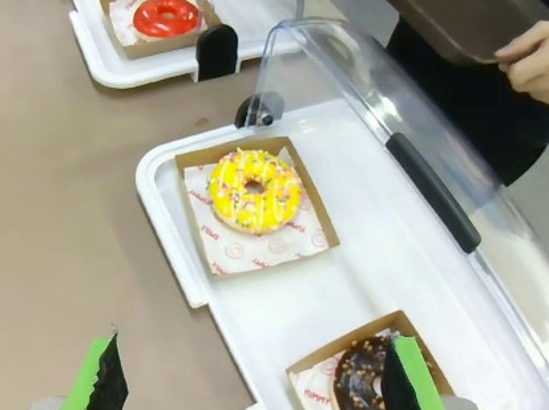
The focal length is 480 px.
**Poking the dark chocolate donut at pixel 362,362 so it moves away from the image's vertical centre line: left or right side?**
left

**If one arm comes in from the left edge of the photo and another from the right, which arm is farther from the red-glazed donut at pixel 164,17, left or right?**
right

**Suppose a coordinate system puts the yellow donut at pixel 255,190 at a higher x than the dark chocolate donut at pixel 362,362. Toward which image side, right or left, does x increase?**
left

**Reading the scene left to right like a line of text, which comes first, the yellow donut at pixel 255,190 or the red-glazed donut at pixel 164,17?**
the red-glazed donut

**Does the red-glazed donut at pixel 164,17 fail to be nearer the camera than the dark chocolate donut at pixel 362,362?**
yes

